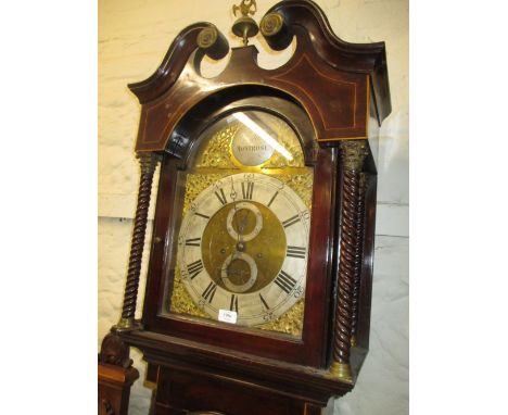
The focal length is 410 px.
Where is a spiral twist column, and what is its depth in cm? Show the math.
Position in the image: (346, 255)
Opposite edges: (340, 377), (355, 140)
Span in the image = √((355 − 340)² + (377 − 140)²) = 237 px
Real span ≈ 42.0 cm
Depth = focal length × real span / span in the image = 410 × 42.0 / 237 = 72.7 cm
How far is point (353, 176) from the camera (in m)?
0.731
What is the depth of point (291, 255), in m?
0.783
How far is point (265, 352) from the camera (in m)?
0.750
